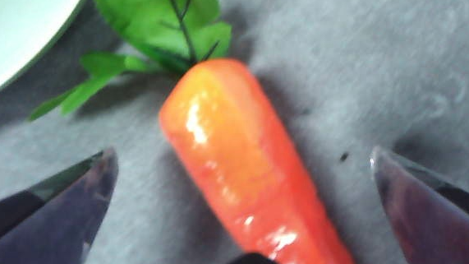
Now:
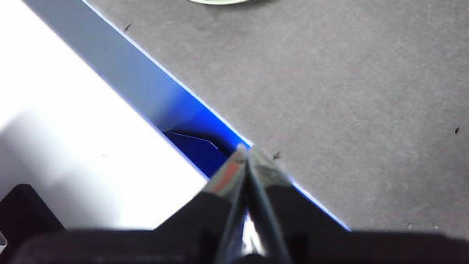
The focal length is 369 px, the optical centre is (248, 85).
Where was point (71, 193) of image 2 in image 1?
out of view
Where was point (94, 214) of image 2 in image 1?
out of view
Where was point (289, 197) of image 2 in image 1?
on the gripper
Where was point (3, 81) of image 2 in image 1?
out of view
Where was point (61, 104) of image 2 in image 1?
out of view
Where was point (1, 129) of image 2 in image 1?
out of view
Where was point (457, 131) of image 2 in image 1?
out of view
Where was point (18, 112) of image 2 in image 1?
out of view
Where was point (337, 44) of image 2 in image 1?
out of view
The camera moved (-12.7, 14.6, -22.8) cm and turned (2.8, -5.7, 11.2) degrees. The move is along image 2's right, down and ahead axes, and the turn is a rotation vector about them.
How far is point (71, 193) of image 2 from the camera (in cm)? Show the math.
Same point in image 1: out of view, so can't triangulate
Estimated depth ≈ 37.0 cm
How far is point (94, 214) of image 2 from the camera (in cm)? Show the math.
Same point in image 1: out of view, so can't triangulate
Estimated depth ≈ 36.1 cm
